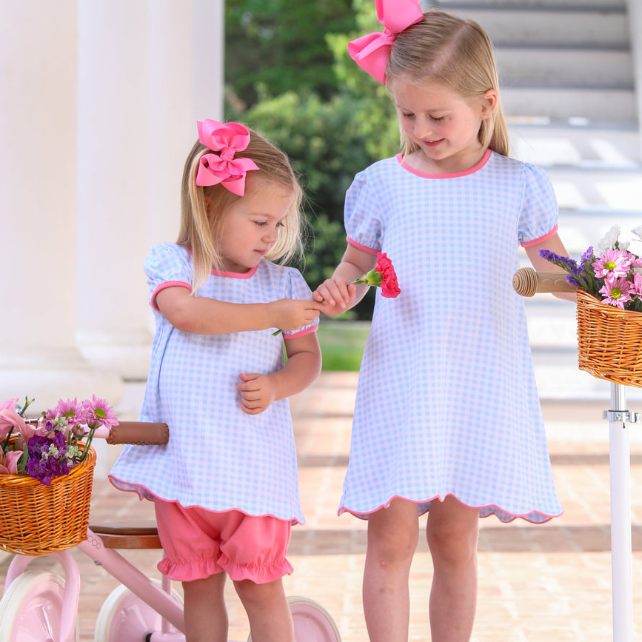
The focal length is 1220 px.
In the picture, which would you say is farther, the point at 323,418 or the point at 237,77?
the point at 237,77

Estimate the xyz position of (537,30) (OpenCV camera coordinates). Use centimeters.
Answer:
(180, -241, 1017)

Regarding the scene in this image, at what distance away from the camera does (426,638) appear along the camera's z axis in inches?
143

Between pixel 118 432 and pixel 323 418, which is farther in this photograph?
pixel 323 418

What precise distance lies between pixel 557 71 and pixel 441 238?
768 centimetres

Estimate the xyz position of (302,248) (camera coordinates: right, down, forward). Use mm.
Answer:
(-42, -164, 2753)

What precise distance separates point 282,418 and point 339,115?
19.2m

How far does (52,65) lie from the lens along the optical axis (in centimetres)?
545

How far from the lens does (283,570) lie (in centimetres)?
269

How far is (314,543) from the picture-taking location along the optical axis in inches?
201

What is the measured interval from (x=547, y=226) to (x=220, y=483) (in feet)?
3.15

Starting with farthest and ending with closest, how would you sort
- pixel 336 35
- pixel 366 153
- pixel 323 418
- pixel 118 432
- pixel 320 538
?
pixel 336 35, pixel 366 153, pixel 323 418, pixel 320 538, pixel 118 432

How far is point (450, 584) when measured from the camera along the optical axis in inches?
111

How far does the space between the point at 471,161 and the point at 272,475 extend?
854 mm

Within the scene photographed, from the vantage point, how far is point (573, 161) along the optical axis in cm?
960

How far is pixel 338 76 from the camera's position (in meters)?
24.0

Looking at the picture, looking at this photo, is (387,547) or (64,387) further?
(64,387)

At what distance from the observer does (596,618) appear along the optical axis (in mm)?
3856

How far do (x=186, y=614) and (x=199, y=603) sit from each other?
0.05m

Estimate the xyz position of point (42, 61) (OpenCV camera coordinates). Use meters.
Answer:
(-1.23, -1.15, 5.42)

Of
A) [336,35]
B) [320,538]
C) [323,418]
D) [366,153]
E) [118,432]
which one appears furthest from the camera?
[336,35]

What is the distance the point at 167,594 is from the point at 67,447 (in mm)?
600

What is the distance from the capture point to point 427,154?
9.15 feet
